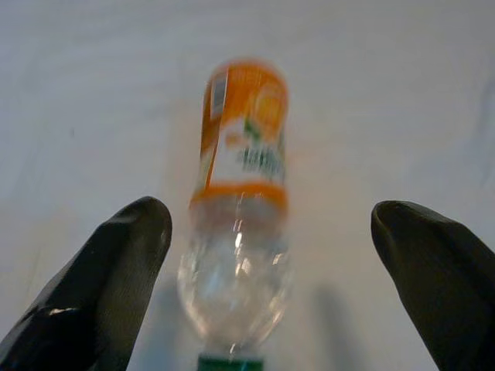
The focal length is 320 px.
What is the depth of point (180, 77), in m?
0.24
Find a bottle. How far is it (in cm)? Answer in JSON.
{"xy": [241, 201], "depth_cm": 13.9}
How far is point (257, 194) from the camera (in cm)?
14.1
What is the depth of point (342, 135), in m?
0.22
